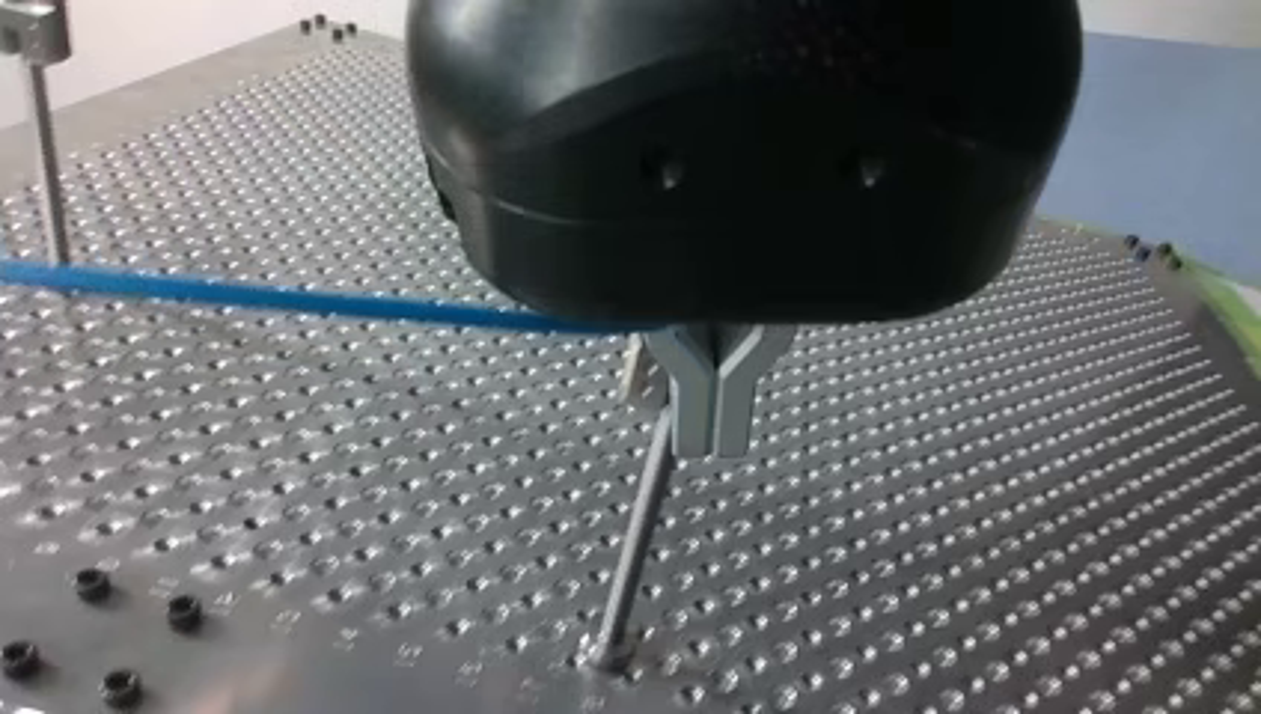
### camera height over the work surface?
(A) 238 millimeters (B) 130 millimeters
(A) 238 millimeters

